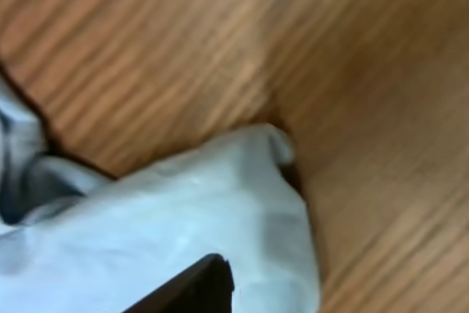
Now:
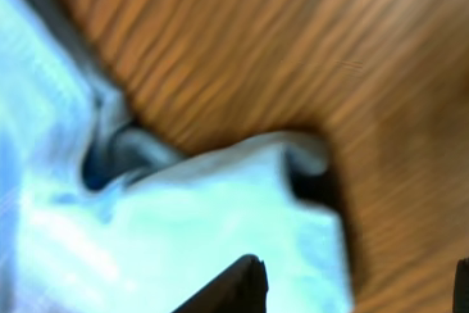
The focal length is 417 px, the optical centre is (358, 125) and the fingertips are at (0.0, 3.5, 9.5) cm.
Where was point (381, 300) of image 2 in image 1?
[339, 297]
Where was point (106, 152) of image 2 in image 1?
[20, 182]
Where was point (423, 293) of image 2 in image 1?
[377, 277]
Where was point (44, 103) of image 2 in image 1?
out of view
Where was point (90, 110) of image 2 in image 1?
out of view
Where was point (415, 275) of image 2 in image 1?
[371, 259]
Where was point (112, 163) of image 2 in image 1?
[26, 196]
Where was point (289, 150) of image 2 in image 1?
[271, 135]
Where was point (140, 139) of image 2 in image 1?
[59, 167]
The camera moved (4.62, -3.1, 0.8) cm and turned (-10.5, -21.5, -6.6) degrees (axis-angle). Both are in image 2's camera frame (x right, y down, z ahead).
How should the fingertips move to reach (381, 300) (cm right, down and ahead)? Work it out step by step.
Same point in image 1: (339, 297)
Lens distortion: small
With the camera's turn undone = (339, 297) rotated by (10.5, 21.5, 6.6) degrees = (482, 224)
Shift in x = 482 − 381 = 101 px
Pixels from centre = 482 − 358 = 124 px
Depth = (focal length × move right − pixels from centre × move ahead) / shift = (417 × 4.62 − 124 × 0.8) / 101 = (1926.54 − 99.2) / 101 = 1827.34 / 101 = 18.1 cm
Right of the camera = (x − centre x) × depth / focal length = (381 − 358) × 18.1 / 417 = 1.0 cm
Down from the camera = (y − centre y) × depth / focal length = (300 − 125) × 18.1 / 417 = 7.6 cm
From the fingertips = (right, down, depth) − fingertips = (1.0, 7.6, 18.1) − (0.0, 3.5, 9.5) = (1.0, 4.1, 8.6) cm
Between the fingers? no
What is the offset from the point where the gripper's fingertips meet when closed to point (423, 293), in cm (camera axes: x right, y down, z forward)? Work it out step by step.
Same point in image 1: (377, 277)
Lens distortion: small
With the camera's turn undone = (377, 277) rotated by (10.5, 21.5, 6.6) degrees = (525, 214)
Shift in x = 525 − 423 = 102 px
Pixels from centre = 525 − 358 = 167 px
Depth = (focal length × move right − pixels from centre × move ahead) / shift = (417 × 4.62 − 167 × 0.8) / 102 = (1926.54 − 133.6) / 102 = 1792.94 / 102 = 17.6 cm
Right of the camera = (x − centre x) × depth / focal length = (423 − 358) × 17.6 / 417 = 2.7 cm
Down from the camera = (y − centre y) × depth / focal length = (293 − 125) × 17.6 / 417 = 7.1 cm
From the fingertips = (right, down, depth) − fingertips = (2.7, 7.1, 17.6) − (0.0, 3.5, 9.5) = (2.7, 3.6, 8.1) cm
Between the fingers? no
